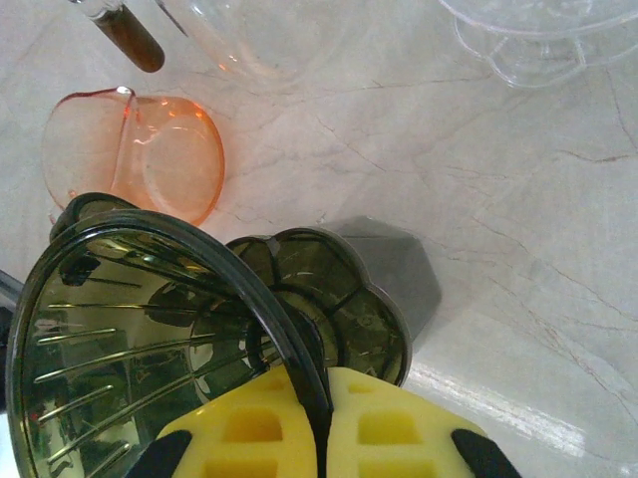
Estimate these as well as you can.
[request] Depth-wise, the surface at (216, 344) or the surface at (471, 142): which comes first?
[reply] surface at (216, 344)
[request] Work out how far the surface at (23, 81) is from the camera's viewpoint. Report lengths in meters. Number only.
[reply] 0.405
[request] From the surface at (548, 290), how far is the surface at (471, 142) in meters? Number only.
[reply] 0.088
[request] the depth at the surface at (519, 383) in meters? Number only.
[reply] 0.212
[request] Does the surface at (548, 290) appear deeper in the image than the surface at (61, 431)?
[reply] Yes.
